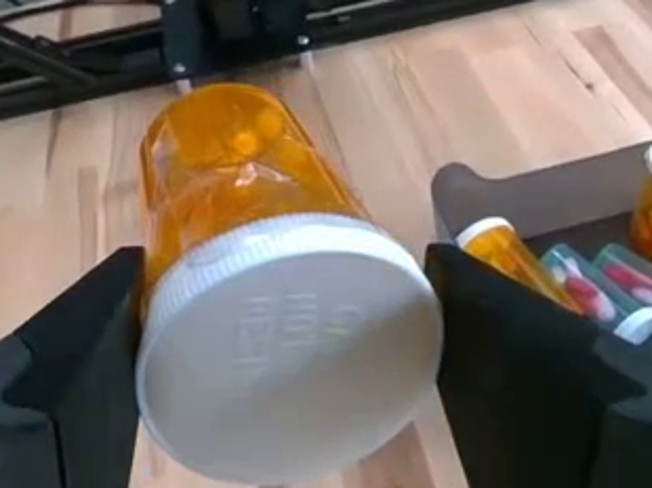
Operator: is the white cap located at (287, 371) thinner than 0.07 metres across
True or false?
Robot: True
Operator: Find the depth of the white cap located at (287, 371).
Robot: Maybe 0.094 metres.
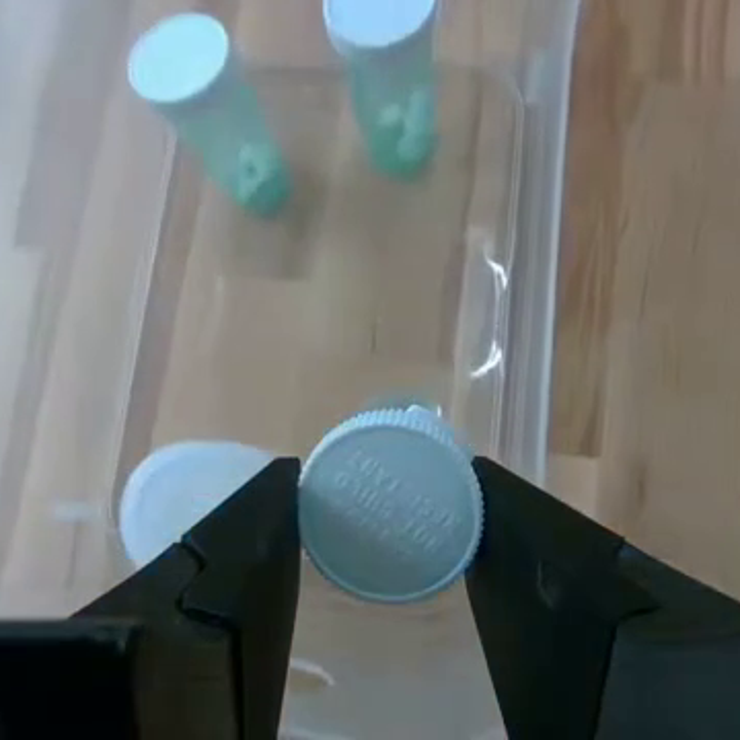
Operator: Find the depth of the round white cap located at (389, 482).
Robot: Maybe 0.090 metres.
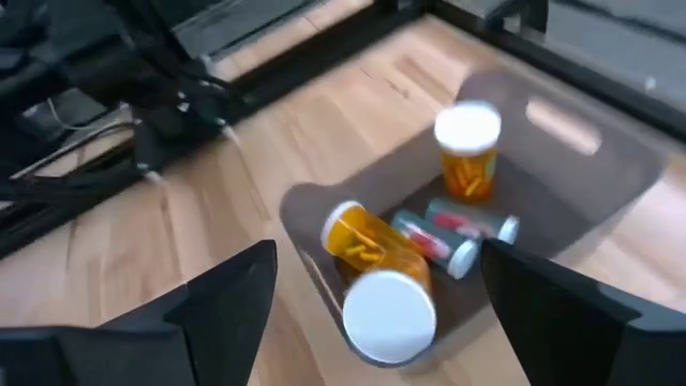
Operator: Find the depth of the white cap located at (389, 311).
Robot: Maybe 0.164 metres.
